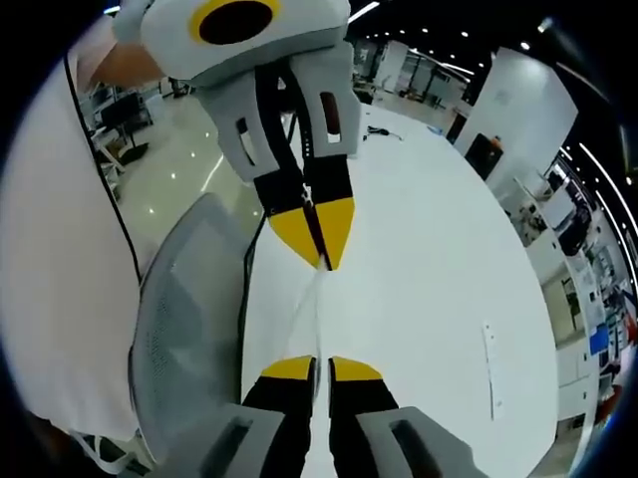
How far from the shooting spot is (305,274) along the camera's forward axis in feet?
1.397

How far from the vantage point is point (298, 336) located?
0.354 meters

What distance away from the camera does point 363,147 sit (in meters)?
0.795

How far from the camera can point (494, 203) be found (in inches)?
33.20

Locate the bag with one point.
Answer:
(317, 314)

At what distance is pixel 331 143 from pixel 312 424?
1.245 ft

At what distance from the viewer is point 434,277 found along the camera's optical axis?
47.8 cm

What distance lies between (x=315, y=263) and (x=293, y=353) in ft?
0.883

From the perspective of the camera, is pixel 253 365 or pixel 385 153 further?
pixel 385 153

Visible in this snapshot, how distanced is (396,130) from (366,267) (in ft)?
3.398

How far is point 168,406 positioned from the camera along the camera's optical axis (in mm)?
161

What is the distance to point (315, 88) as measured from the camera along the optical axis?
0.077m

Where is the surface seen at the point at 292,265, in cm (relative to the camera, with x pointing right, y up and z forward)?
(-5.6, -2.1, 43.2)

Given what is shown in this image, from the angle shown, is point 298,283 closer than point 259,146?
No

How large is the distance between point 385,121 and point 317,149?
1363mm

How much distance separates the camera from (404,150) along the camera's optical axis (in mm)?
877

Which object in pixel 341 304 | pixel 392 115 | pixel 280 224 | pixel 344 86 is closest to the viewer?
pixel 344 86

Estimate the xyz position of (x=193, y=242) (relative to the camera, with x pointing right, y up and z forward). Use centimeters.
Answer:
(-20.9, 2.2, 30.7)
